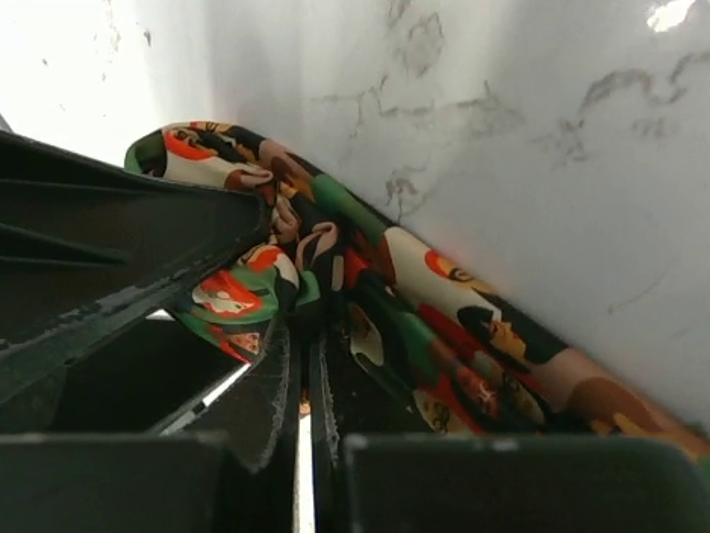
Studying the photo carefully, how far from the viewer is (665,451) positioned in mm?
36

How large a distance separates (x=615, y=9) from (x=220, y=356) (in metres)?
0.15

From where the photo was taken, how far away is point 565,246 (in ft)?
0.29

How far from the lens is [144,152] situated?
155 millimetres

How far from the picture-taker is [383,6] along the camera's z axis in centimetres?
9.6

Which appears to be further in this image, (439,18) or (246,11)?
(246,11)

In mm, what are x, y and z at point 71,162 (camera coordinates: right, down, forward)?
(-64, -24, 130)

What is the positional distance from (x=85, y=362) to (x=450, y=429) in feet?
0.37

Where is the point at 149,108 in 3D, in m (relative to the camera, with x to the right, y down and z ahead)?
(-0.074, -0.056, 0.205)

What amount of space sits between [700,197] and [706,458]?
3.7cm

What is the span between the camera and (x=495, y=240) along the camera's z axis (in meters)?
0.10

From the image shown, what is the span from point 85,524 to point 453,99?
8.0 cm

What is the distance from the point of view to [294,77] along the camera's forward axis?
12.5 centimetres

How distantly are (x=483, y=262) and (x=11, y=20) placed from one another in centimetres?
34.1

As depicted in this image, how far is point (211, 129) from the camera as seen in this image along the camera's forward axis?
155 mm

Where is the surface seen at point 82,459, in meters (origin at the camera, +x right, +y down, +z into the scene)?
(-0.016, 0.011, 0.034)

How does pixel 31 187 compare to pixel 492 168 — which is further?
pixel 31 187

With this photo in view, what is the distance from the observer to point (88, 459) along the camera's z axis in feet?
0.11

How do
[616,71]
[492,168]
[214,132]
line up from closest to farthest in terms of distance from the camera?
1. [616,71]
2. [492,168]
3. [214,132]

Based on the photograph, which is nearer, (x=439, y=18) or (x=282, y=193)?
(x=439, y=18)

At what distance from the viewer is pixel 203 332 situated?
157 millimetres

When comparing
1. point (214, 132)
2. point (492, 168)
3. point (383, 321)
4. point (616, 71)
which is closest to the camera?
point (616, 71)

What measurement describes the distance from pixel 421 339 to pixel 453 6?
61 mm
